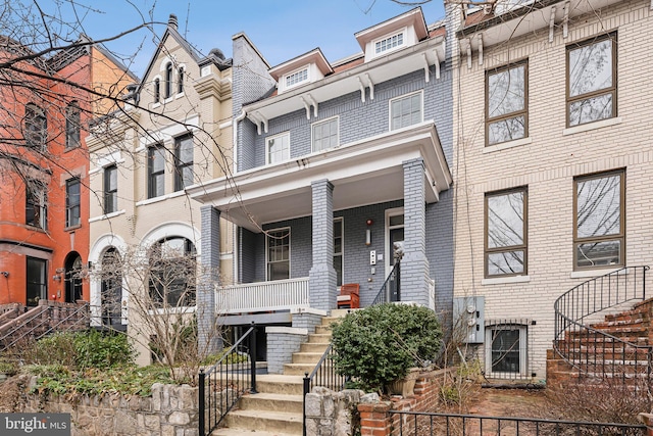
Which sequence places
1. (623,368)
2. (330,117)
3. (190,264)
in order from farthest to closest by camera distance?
(330,117)
(190,264)
(623,368)

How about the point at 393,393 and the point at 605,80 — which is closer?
the point at 393,393

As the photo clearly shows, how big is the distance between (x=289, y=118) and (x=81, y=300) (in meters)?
10.1

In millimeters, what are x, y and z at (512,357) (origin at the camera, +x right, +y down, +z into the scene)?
(3866, 2902, 9031)

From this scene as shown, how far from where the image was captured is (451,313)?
958 centimetres

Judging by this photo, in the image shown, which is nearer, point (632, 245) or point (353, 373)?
point (353, 373)

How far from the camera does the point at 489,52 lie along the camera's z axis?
10016 mm

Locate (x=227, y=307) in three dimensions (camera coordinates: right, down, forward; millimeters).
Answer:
(-2385, 2153, 10430)

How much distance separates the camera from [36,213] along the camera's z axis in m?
6.16

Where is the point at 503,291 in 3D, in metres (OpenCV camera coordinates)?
(3.76, 1.56, 9.23)

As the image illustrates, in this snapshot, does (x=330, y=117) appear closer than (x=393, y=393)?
No

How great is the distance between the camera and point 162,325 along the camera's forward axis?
25.2ft

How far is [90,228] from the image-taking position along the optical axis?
1612cm

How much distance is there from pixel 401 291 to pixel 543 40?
6.41 m

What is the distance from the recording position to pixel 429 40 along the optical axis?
10.2 meters

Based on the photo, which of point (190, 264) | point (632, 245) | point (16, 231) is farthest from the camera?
point (16, 231)

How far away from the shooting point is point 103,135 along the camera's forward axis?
3.89 meters

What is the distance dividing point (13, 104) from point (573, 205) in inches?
370

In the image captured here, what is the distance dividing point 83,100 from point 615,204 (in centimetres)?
916

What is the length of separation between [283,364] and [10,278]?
46.6ft

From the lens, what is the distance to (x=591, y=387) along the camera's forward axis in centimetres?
515

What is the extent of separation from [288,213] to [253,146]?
2817 millimetres

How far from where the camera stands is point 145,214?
14.3m
